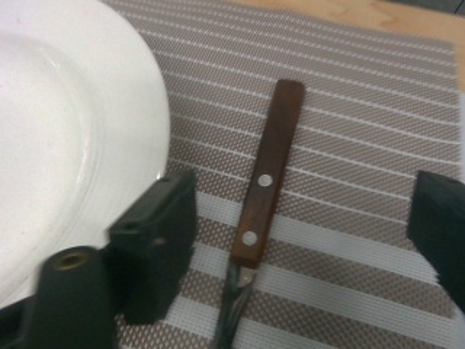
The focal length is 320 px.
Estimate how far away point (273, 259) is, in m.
0.135
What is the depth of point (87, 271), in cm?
6.0
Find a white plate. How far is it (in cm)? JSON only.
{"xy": [67, 111], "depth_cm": 14.9}
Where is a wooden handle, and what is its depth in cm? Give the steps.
Location: (257, 211)
Edges: (254, 169), (282, 177)
Size in the image = √((282 − 254)² + (177 − 169)²) = 29 px
Real size ≈ 1.3 cm
Distance from the camera = focal length × real size ÷ size in the image = 320 × 1.3 ÷ 29 = 14.3 cm
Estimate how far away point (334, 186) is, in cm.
15.1
